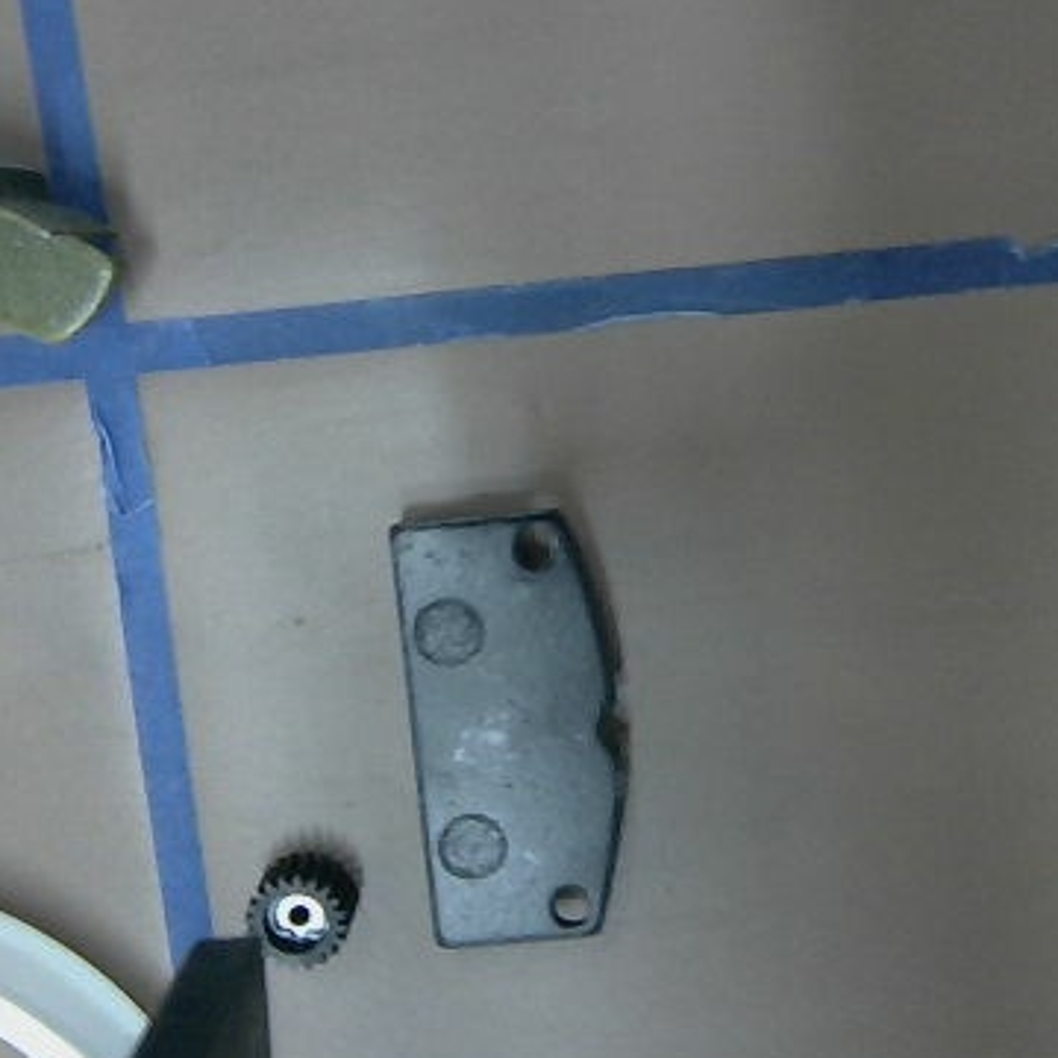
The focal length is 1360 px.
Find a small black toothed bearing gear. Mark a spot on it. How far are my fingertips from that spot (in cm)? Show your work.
Where the fingertips would meet: pixel (672, 958), depth ~ 16.0 cm
Small black toothed bearing gear: pixel (301, 912), depth ~ 28.1 cm
Ahead = object depth - fingertip depth = 28.1 - 16.0 = 12.1 cm
Right of the fingertips ~ -6.7 cm
Down from the fingertips ~ 3.4 cm
Straight-line distance = sqrt(ahead**2 + right**2 + down**2) = sqrt(12.1**2 + (-6.7)**2 + 3.4**2) = 14.2 cm
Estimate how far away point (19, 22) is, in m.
0.26
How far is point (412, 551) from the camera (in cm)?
26.4
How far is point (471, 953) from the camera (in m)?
0.29
